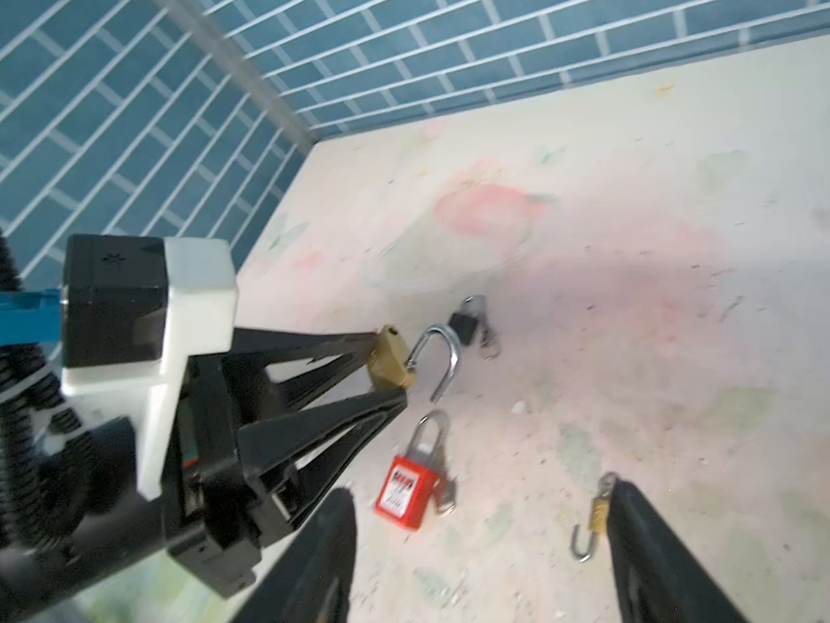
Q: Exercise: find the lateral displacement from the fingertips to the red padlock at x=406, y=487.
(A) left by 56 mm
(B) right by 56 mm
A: A
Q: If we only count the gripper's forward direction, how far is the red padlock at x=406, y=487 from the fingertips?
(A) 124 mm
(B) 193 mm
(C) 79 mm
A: B
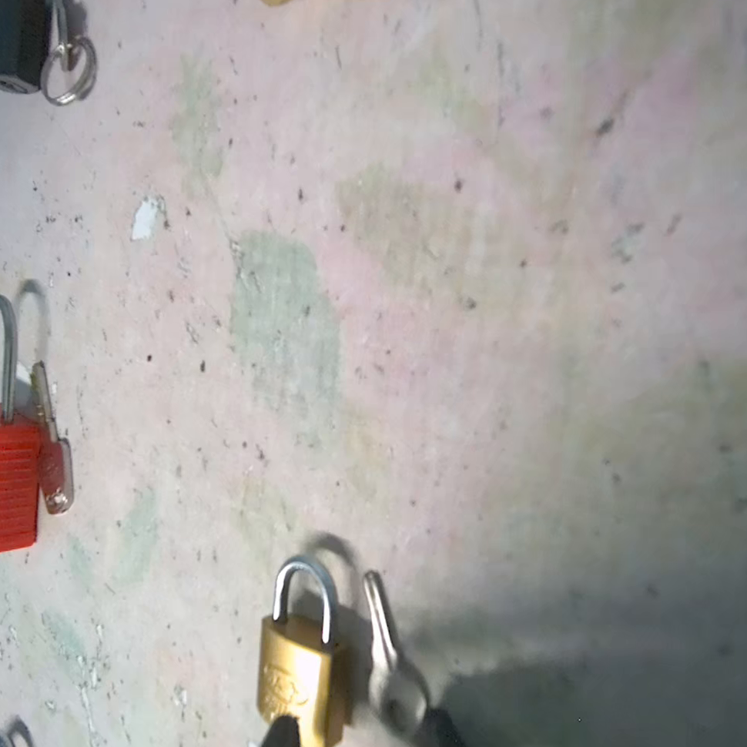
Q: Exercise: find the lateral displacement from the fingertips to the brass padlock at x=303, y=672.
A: Left by 9 mm.
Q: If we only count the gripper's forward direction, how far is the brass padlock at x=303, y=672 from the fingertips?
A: 13 mm.
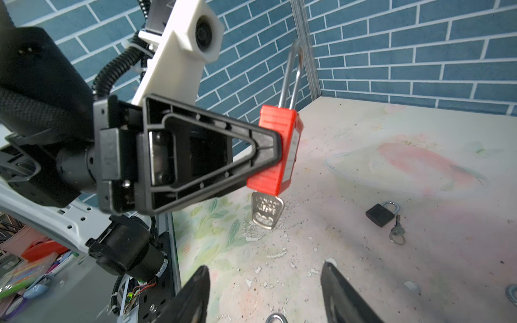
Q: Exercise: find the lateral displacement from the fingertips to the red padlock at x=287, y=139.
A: Right by 15 mm.
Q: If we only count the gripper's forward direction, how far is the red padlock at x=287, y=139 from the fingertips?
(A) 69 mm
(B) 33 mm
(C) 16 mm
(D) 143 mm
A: B
